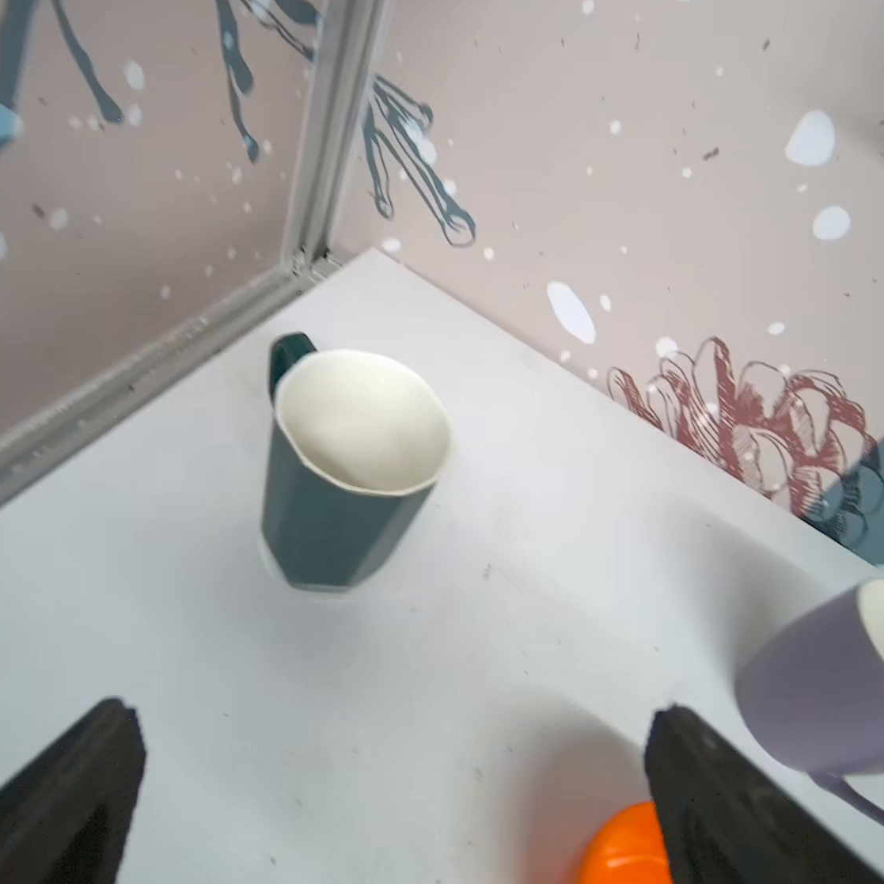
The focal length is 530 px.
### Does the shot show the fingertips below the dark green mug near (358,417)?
Yes

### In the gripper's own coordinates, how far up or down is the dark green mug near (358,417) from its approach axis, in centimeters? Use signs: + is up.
-3.7

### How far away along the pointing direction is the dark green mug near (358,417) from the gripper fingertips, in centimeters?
19.4

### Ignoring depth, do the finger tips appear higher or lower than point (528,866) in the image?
Higher

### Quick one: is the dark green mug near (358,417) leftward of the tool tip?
Yes

